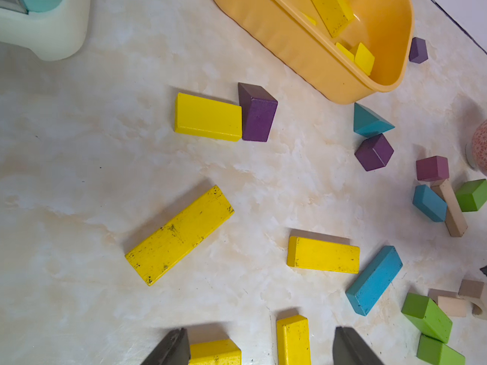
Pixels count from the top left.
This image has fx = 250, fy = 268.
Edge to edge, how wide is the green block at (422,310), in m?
Something like 0.036 m.
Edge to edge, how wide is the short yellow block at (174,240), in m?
Something like 0.029 m.
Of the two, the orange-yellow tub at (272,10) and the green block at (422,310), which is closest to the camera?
Closer: the orange-yellow tub
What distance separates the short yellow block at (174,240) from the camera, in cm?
Approximately 20.4 cm.
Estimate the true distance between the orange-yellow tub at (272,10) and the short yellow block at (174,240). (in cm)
Close to 21.2 cm.
